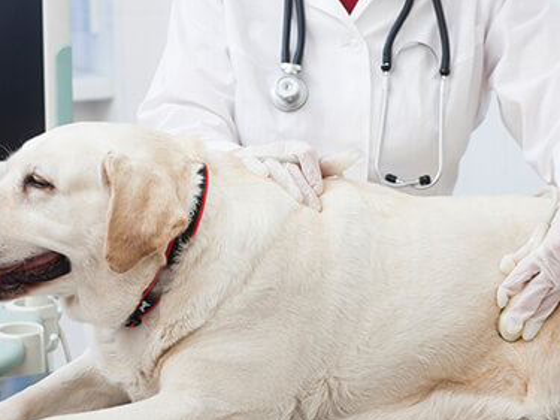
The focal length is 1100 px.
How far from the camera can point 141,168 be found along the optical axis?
1102 mm

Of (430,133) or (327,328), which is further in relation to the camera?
(430,133)

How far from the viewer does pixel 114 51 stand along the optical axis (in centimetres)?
366

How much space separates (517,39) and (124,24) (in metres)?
2.08

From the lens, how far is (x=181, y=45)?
71.3 inches

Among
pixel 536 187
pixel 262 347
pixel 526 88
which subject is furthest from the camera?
pixel 536 187

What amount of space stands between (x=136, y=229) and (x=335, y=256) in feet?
0.76

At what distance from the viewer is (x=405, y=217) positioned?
4.15 ft

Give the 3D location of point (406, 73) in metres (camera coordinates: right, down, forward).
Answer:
(0.20, -0.22, 1.75)

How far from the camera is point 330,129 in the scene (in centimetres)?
175

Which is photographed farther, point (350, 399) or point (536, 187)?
point (536, 187)

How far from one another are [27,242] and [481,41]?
93 centimetres

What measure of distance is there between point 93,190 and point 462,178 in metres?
1.43

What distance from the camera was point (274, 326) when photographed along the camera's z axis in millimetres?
1154

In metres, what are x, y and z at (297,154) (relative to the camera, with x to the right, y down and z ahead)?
(0.02, -0.06, 1.29)

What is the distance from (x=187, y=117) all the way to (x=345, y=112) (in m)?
0.25

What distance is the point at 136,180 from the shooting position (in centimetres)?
109

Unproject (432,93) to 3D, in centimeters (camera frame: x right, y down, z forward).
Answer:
(24, -19, 175)

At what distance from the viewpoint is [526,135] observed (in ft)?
5.61

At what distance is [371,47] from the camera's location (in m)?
1.76

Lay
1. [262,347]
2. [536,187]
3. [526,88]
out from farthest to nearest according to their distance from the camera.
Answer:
[536,187] → [526,88] → [262,347]

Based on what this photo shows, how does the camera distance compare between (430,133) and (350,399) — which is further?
(430,133)

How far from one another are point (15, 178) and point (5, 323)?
0.68 m
